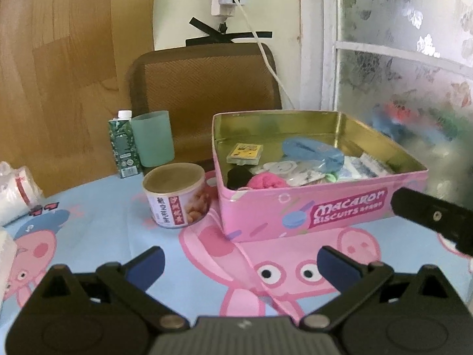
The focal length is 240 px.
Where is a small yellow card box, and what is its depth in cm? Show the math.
Location: (245, 153)
Edge pixels: (230, 153), (261, 155)
Size in the image = sqrt((261 - 230)^2 + (155 - 153)^2) = 31 px
Actual size: about 5.4 cm
Depth = focal length * actual size / size in the image = 240 * 5.4 / 31 = 41.8 cm
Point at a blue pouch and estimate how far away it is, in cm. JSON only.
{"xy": [313, 152], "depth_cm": 37.7}
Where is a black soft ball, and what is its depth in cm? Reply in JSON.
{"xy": [240, 176], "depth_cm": 36.8}
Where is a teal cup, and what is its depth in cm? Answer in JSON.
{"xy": [153, 138], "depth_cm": 42.9}
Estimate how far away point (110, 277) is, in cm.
7.4
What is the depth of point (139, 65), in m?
0.407
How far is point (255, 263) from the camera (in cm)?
24.3
